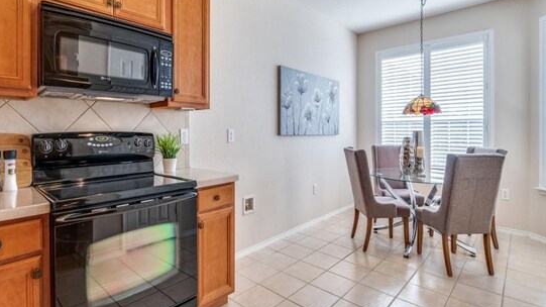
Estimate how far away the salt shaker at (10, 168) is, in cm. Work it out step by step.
Edge pixels: (10, 149), (10, 191)
Physical size ≈ 20.5 cm
Apparent size = 191 - 149 = 42 px
Focal length ≈ 300 px
Distance from the camera = focal length × physical size / apparent size = 300 × 20.5 / 42 = 146.4 cm
